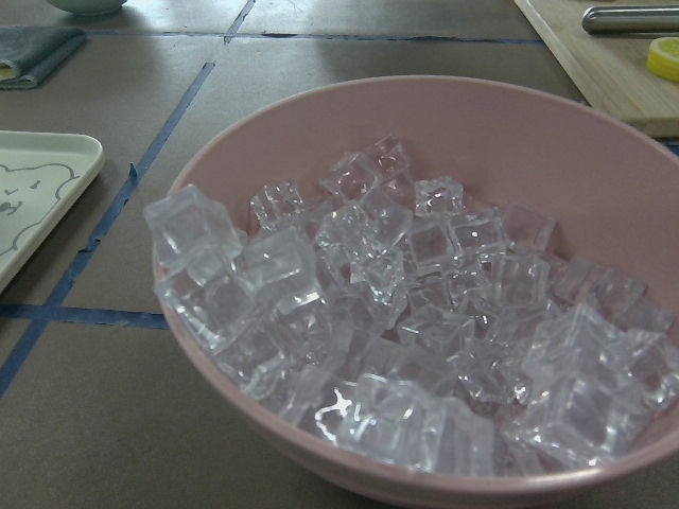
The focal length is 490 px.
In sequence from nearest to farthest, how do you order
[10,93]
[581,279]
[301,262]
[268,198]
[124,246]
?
[301,262]
[581,279]
[268,198]
[124,246]
[10,93]

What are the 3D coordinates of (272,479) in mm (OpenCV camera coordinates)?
(-28, 92, 204)

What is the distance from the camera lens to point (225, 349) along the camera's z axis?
14.1cm

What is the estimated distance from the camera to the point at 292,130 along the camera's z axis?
0.777 ft

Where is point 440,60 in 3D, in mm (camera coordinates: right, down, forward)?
(100, -196, 491)

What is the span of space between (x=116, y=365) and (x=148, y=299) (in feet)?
0.143

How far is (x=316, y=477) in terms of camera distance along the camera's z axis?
20.3 cm

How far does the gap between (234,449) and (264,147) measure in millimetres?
135

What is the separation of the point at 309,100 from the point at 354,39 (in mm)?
341

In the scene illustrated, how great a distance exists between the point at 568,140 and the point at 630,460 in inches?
6.23

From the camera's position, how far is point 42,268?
0.293m

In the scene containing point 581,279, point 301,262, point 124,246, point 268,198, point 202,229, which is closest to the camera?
point 202,229

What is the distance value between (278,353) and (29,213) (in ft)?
0.860

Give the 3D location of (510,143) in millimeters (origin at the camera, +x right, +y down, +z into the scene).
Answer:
(85, -57, 246)

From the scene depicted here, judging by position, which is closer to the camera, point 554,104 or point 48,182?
point 554,104

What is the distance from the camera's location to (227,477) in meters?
0.204

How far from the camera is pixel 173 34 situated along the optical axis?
556mm

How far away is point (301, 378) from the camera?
14.8 cm

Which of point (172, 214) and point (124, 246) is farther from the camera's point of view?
point (124, 246)

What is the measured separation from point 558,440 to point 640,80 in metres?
0.396

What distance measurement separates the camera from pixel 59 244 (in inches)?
12.13

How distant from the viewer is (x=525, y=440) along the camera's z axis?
144 mm

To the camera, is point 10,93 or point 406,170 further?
point 10,93
